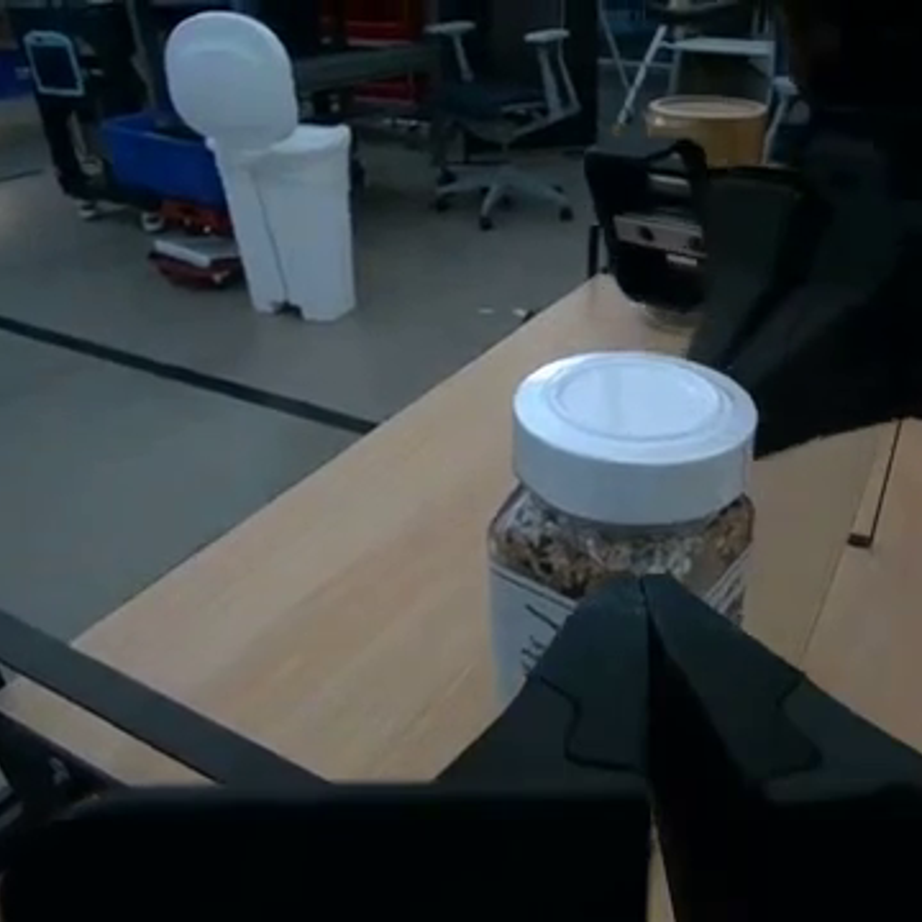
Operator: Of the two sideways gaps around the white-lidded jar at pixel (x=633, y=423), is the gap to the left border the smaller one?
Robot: no
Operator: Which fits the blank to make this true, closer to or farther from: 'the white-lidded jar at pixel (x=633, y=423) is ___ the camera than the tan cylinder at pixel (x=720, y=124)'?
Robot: closer to
